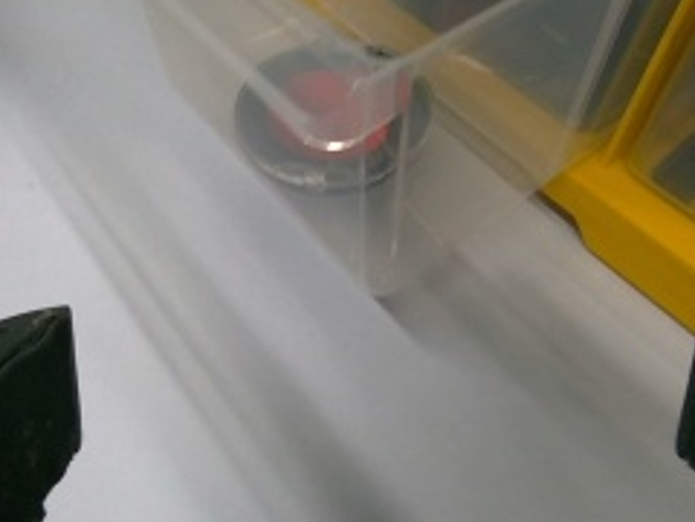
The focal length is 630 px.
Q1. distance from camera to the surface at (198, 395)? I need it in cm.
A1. 18.1 centimetres.

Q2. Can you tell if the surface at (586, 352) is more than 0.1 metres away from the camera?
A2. Yes.

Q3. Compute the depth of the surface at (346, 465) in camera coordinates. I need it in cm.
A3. 17.0 centimetres.

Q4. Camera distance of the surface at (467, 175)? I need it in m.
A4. 0.153 metres.

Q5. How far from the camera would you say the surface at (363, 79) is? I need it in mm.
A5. 103 millimetres.

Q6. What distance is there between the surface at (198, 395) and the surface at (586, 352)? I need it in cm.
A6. 11.5 centimetres.

